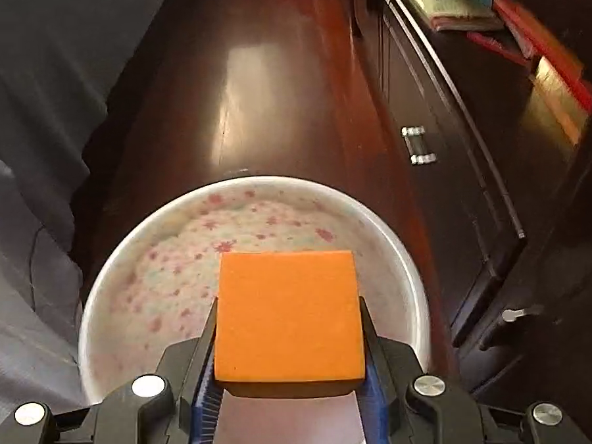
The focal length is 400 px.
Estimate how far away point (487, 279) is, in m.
0.376
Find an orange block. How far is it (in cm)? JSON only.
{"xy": [287, 310], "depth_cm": 9.6}
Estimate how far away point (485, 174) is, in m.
0.369
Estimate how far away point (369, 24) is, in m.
0.915
